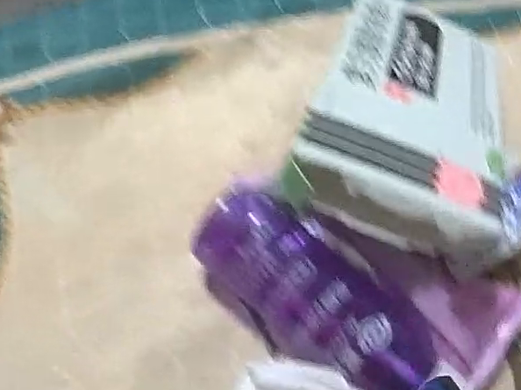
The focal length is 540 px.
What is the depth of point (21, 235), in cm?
21.0
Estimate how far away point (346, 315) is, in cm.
16.3
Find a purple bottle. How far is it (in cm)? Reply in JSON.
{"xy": [311, 301], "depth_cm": 16.6}
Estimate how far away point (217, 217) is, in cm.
17.8
